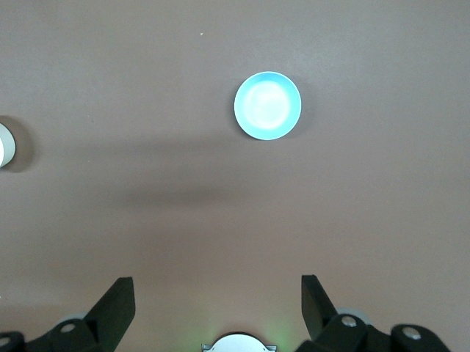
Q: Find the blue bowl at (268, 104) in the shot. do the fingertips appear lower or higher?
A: lower
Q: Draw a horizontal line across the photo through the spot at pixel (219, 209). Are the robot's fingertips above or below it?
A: below
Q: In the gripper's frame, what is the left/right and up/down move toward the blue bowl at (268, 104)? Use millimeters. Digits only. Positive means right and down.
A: [75, -154]
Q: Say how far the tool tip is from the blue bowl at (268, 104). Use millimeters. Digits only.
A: 435
